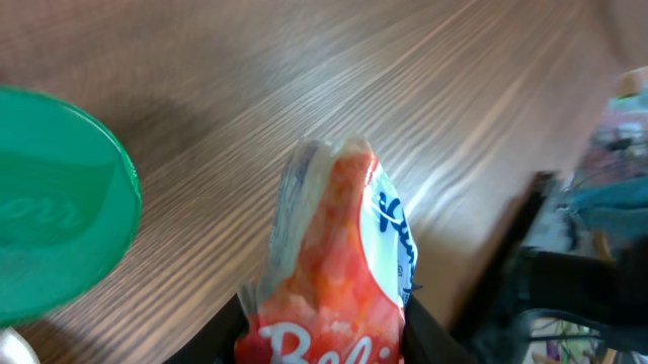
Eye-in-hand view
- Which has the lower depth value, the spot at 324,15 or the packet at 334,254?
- The packet at 334,254
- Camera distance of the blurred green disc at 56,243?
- 3.7 inches
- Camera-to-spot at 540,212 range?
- 14.3 inches
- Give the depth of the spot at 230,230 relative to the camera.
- 8.1 inches
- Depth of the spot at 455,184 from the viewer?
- 12.8 inches
